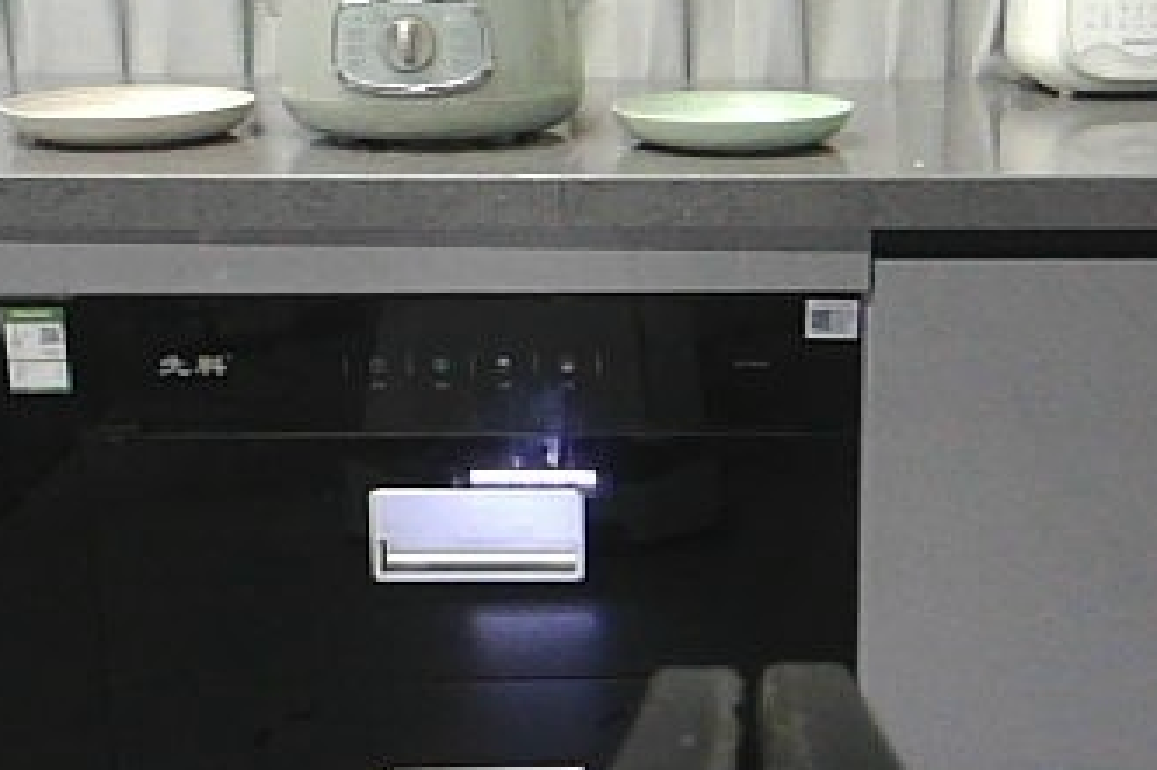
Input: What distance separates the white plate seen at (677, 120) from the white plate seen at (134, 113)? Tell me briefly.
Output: Around 47.0 cm.
